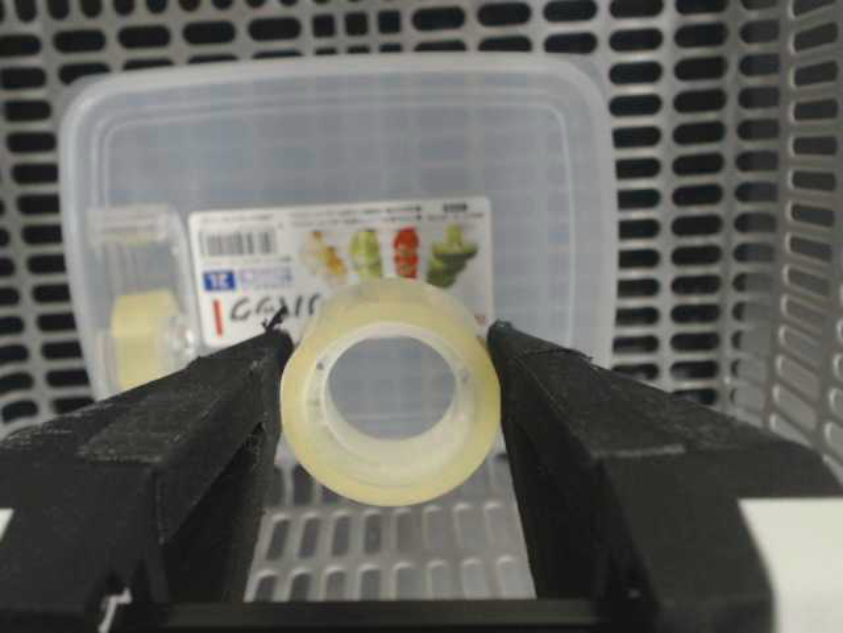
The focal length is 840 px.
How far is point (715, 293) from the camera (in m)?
0.406
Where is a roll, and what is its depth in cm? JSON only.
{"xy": [370, 468], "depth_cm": 15.2}
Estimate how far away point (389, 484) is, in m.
0.150
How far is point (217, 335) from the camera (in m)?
0.326
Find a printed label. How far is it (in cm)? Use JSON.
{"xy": [261, 260], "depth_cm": 31.9}
